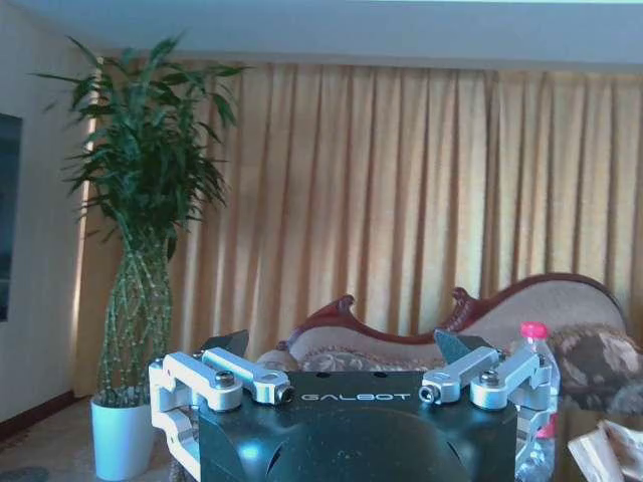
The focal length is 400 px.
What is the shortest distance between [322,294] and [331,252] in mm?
281

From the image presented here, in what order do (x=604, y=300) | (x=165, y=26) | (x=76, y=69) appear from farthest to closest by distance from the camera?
(x=76, y=69), (x=165, y=26), (x=604, y=300)

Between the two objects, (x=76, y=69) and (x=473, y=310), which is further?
(x=76, y=69)

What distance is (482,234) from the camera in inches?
97.13

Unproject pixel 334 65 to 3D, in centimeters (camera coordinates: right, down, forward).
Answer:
(7.1, -119.3, 261.0)

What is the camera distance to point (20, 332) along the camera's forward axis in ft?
7.248

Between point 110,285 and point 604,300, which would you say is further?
point 110,285

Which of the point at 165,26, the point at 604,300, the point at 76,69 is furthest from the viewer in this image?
the point at 76,69

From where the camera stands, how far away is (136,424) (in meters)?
1.832

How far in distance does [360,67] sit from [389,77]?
203 mm

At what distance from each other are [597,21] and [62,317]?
3.395 m

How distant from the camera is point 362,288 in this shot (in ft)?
8.433

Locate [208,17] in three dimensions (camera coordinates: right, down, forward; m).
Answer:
(-0.598, -1.189, 2.045)

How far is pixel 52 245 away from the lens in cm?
239.6

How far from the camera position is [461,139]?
2530mm

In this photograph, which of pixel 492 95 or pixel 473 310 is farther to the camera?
pixel 492 95

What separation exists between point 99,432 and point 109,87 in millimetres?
1609

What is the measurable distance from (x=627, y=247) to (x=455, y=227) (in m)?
1.077

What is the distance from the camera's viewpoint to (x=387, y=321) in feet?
8.268

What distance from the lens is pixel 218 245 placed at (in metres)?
2.628

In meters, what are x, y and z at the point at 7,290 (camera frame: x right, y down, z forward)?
(-1.449, 0.206, 1.802)

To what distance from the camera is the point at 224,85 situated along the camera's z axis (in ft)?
8.630

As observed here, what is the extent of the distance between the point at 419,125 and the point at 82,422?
2.769 meters
